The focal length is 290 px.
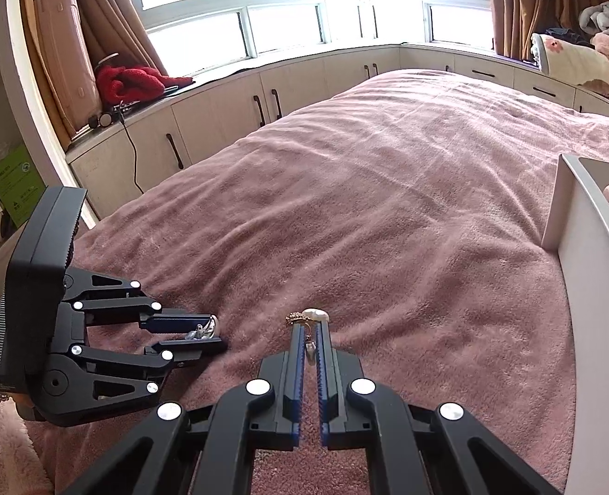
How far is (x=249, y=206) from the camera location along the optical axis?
0.309 m

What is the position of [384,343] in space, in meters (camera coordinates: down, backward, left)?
(0.062, -0.172, -0.052)

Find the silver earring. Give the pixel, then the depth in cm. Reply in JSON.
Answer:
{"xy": [204, 331], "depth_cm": 19.7}

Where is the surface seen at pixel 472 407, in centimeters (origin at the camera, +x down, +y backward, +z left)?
(9.3, -12.6, -9.9)

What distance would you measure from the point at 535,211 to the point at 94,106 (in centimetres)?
114.1

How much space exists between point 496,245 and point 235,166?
1.084 feet

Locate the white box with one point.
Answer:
(604, 284)

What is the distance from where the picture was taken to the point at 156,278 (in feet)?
0.820

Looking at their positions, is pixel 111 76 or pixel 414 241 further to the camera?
pixel 111 76

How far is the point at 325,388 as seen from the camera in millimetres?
79

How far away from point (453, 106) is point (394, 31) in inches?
85.11

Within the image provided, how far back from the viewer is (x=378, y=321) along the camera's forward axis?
18.4cm

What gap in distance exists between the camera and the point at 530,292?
168mm

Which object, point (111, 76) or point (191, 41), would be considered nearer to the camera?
point (111, 76)

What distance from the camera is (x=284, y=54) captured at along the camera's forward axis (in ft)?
3.797

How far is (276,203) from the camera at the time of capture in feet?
0.986

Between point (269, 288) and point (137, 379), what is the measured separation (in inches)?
4.85

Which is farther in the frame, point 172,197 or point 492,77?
point 492,77

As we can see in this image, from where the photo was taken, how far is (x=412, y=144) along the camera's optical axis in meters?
0.344

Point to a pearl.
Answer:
(310,316)
